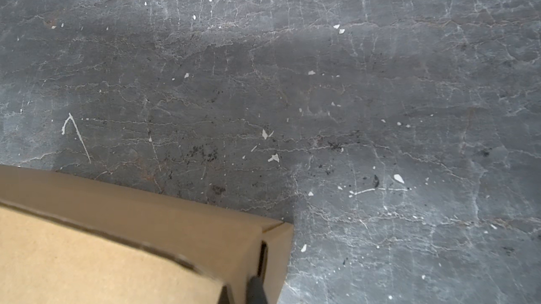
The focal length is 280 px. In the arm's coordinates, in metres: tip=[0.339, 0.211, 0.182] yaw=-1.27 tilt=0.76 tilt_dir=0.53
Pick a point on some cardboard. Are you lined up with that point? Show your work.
Cardboard: pixel (114, 264)
Going straight down, the gripper lands at: (287, 241)
Error right in the image ≈ -0.035 m
Error up in the image ≈ 0.009 m (as if seen from straight overhead; perspective puts the point's pixel below the landing spot)
Image right, in the arm's axes = (cos(yaw), sin(yaw)) = (cos(-1.27), sin(-1.27)) = (0.296, -0.955)
Image up, in the arm's axes = (-sin(yaw), cos(yaw)) = (0.955, 0.296)
Move = error right · image right + error up · image up = -0.035 · (0.296, -0.955) + 0.009 · (0.955, 0.296) = (-0.002, 0.036) m
Target = tip + move = (0.339, 0.211) + (-0.002, 0.036) = (0.337, 0.247) m
Distance to move = √((-0.002)² + 0.036²) = 0.036 m
Lined up (within 0.02 m)? 0.036 ≥ 0.02, so no
